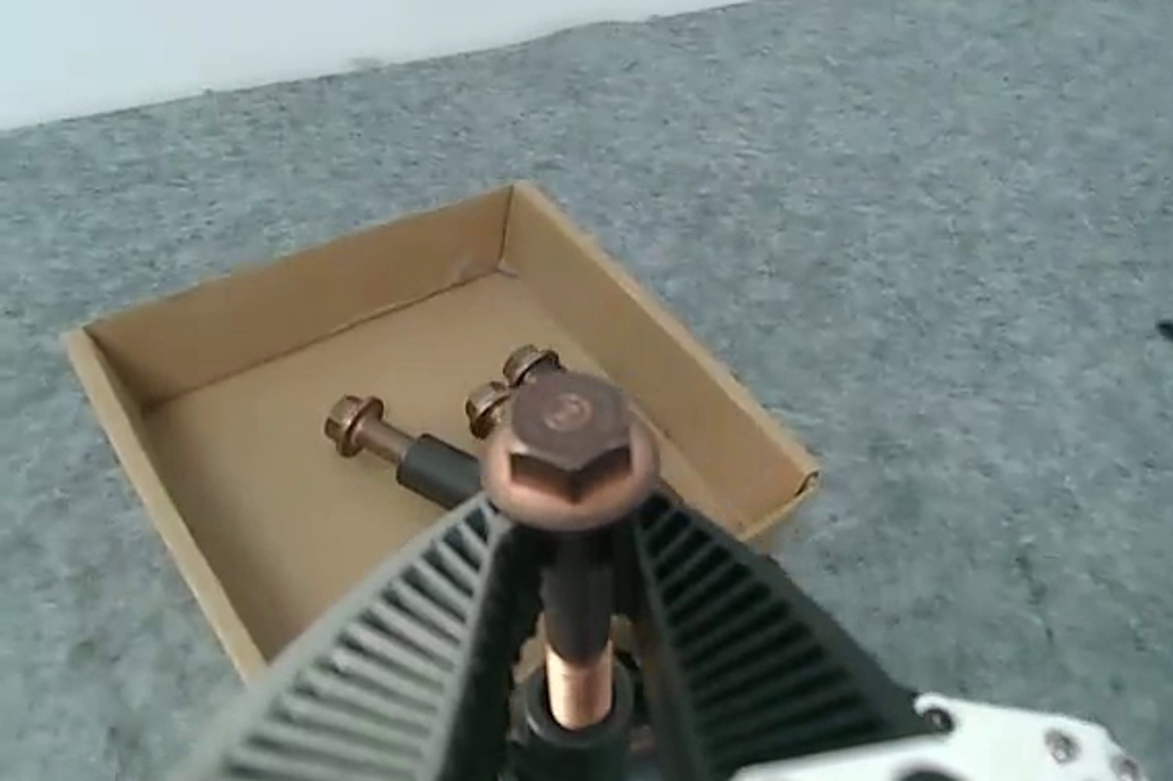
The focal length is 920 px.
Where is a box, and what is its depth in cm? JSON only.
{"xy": [213, 382], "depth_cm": 32.7}
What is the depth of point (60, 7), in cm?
39.8
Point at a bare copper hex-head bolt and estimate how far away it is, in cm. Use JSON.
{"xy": [570, 464], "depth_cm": 10.3}
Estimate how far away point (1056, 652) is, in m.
0.305
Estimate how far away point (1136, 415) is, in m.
0.377
